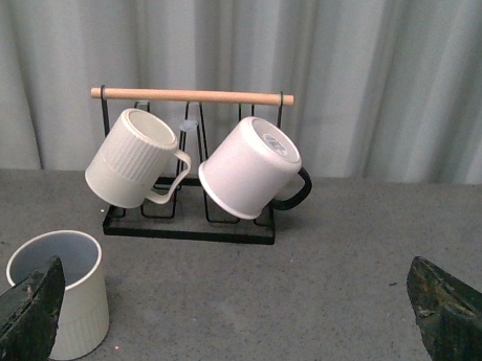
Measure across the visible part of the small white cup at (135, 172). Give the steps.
True size ≈ 11.5 cm
Endpoints: (115, 205), (166, 125)
Size in the image = √((166 − 115)² + (205 − 125)²) = 95 px
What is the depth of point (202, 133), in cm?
55.5
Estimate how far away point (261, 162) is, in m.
0.445
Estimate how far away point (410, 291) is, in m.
0.099
